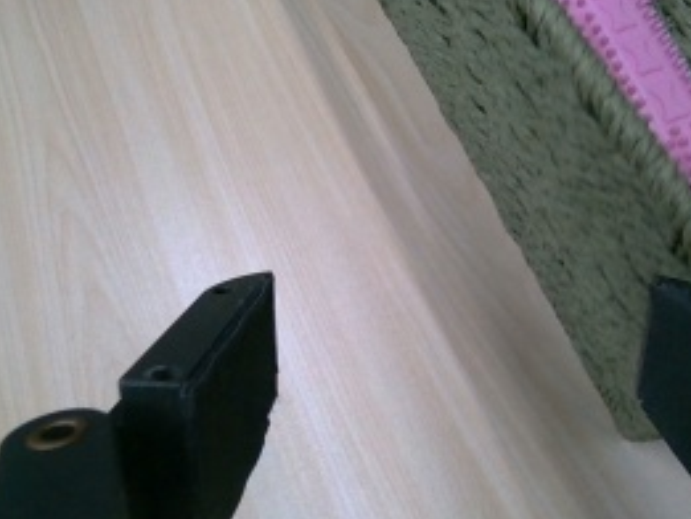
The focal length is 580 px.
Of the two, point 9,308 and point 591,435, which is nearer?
point 591,435

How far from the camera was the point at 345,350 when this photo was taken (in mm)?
225

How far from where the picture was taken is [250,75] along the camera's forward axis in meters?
0.28

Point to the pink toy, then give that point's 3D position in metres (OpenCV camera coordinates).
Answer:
(655, 70), at (0.109, -0.066, 0.192)

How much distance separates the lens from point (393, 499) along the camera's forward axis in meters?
0.20

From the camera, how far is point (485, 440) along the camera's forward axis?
0.20 metres

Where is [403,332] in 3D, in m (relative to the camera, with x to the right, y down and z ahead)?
(0.023, 0.028, 0.221)

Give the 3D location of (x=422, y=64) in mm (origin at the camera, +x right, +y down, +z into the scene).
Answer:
(33, -82, 241)

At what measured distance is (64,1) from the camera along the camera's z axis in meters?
0.33

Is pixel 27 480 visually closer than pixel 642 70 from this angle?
Yes

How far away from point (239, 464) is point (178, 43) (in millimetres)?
263

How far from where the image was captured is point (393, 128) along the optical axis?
0.25m

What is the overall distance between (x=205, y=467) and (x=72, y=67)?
0.969 ft

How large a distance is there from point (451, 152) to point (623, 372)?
117 mm

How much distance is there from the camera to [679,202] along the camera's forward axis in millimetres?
92

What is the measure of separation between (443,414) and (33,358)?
0.18m

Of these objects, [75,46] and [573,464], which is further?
[75,46]

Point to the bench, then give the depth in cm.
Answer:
(170, 149), 27.8 cm

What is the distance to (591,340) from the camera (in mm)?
174
